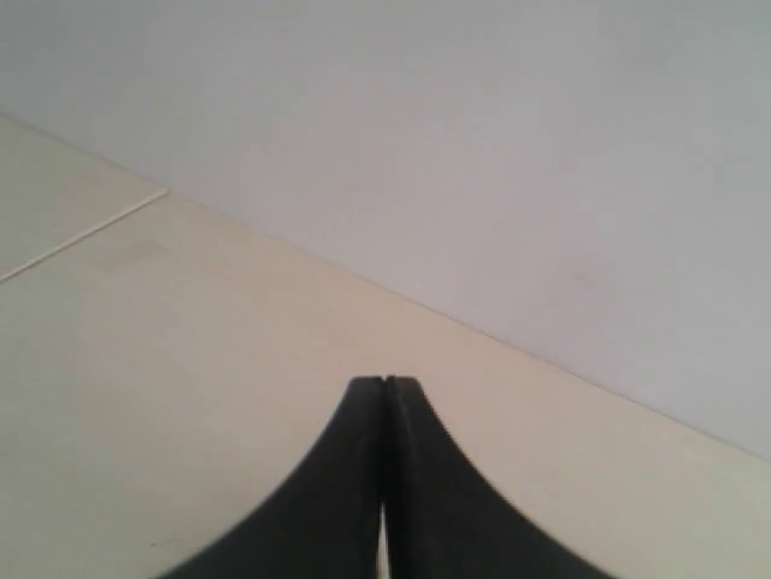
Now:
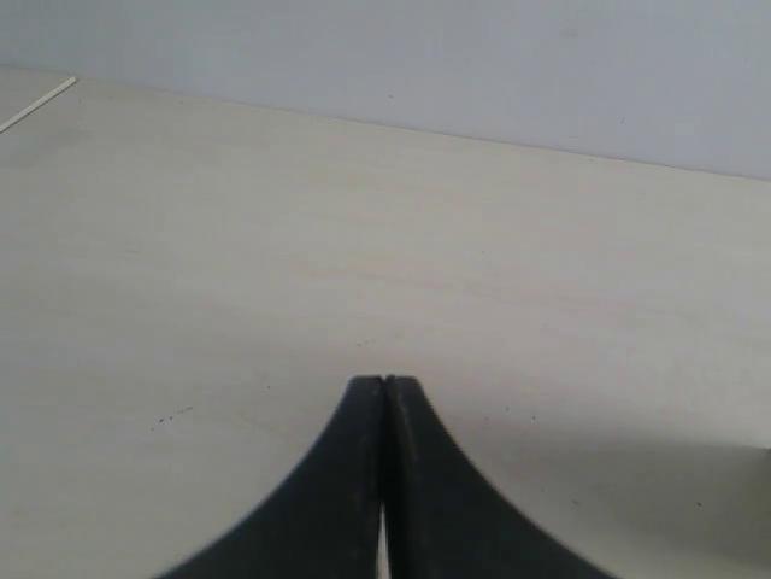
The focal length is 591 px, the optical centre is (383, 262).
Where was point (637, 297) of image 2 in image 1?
[572, 534]
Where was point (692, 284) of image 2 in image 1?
[622, 532]
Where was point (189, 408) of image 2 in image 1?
[180, 542]
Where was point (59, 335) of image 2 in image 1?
[96, 444]
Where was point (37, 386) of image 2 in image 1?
[69, 488]
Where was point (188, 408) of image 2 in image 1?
[179, 542]
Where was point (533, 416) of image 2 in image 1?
out of view
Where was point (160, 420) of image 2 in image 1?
[155, 547]
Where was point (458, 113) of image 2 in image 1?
[468, 308]
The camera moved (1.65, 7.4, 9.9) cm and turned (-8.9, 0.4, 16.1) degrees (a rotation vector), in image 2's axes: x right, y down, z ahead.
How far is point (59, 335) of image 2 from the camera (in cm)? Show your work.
In image 1: (96, 444)
Lens distortion: small
With the camera's turn undone = (96, 444) rotated by (8.9, -0.4, -16.1) degrees = (150, 418)
Shift in x = 150 - 59 = 91 px
Pixels from centre = 150 - 383 = -233 px
Depth = (focal length · move right - pixels from centre · move ahead) / shift = (591 · 1.65 - (-233) · 9.9) / 91 = (975.15 - (-2306.7)) / 91 = 3281.85 / 91 = 36.1 cm
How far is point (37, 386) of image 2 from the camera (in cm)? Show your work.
In image 1: (69, 488)
Lens distortion: small
With the camera's turn undone = (69, 488) rotated by (8.9, -0.4, -16.1) degrees = (140, 463)
Shift in x = 140 - 37 = 103 px
Pixels from centre = 140 - 383 = -243 px
Depth = (focal length · move right - pixels from centre · move ahead) / shift = (591 · 1.65 - (-243) · 9.9) / 103 = (975.15 - (-2405.7)) / 103 = 3380.85 / 103 = 32.8 cm
